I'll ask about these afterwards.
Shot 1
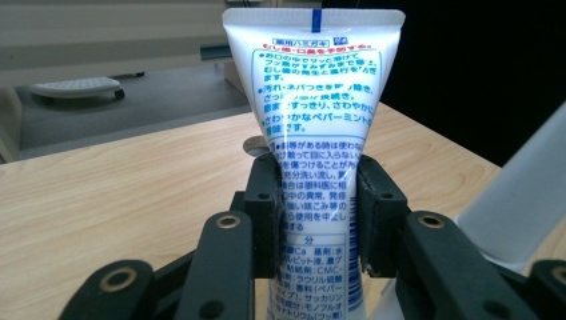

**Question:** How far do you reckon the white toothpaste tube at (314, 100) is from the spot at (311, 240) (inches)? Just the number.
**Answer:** 1.7

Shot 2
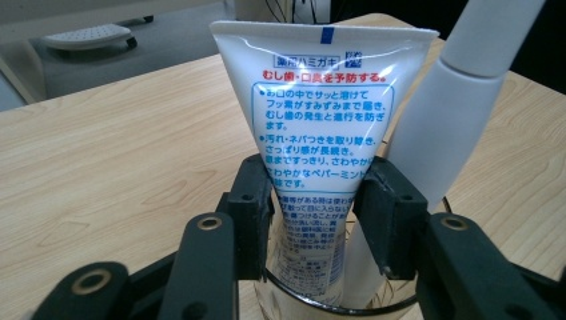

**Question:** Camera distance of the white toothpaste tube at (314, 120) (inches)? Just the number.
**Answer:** 3.3

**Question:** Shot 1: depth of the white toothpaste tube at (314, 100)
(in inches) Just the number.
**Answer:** 3.5

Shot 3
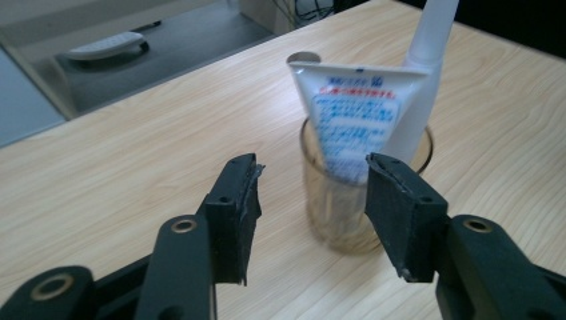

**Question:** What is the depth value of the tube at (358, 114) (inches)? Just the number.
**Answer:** 6.3

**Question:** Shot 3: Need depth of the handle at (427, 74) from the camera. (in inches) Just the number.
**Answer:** 6.1

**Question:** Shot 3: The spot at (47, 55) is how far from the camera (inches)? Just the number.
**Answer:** 41.1

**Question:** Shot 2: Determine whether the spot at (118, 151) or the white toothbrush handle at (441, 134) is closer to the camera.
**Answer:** white toothbrush handle at (441, 134)

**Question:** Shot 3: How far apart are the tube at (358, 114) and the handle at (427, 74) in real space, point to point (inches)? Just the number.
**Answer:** 1.6

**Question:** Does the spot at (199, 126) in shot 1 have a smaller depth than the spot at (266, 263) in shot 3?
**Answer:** No

